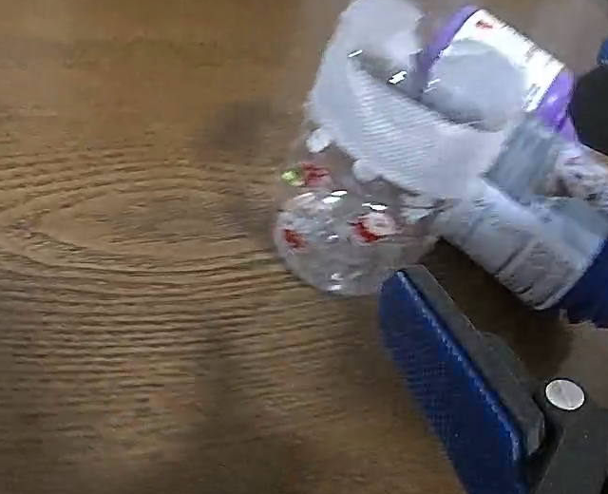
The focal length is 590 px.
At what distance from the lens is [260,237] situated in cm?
22.6

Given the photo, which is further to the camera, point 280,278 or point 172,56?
point 172,56

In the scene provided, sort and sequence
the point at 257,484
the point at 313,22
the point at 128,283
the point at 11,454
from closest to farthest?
the point at 11,454 → the point at 257,484 → the point at 128,283 → the point at 313,22

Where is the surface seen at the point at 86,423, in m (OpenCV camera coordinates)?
(-0.058, 0.054, 0.158)

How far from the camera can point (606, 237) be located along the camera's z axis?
0.21 m

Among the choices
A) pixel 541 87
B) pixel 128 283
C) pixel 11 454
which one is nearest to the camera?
pixel 11 454

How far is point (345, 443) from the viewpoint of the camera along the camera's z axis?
0.18 meters

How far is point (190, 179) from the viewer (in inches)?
9.11

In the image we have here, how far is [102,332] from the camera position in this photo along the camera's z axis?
177mm

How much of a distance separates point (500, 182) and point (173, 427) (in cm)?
14.6

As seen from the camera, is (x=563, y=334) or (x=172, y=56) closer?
(x=563, y=334)

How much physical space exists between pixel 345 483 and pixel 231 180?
0.13 metres

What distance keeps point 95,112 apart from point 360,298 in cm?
13.6

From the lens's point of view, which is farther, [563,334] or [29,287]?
[563,334]

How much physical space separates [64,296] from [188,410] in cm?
5.5

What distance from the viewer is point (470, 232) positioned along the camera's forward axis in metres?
0.23

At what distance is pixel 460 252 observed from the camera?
0.26 metres

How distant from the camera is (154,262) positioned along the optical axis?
0.658 feet

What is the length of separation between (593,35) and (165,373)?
56.9 centimetres

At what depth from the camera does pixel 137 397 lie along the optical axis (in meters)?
0.17

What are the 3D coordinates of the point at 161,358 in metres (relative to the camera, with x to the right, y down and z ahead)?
(-0.043, 0.036, 0.180)

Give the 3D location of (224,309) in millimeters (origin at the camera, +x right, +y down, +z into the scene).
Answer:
(-26, 21, 200)

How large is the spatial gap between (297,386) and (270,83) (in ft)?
0.54
